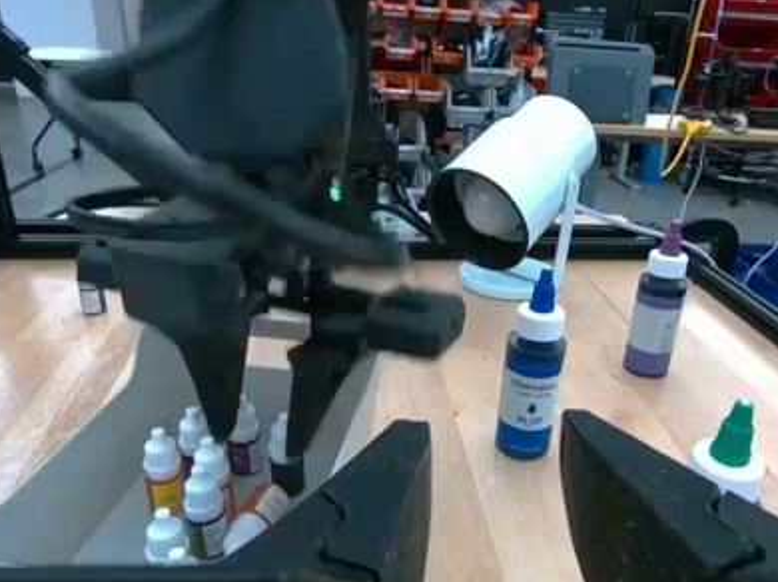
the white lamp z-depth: 20 inches
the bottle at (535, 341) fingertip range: 10 inches
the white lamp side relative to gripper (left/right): right
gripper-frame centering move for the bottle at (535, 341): right by 2 inches and down by 3 inches
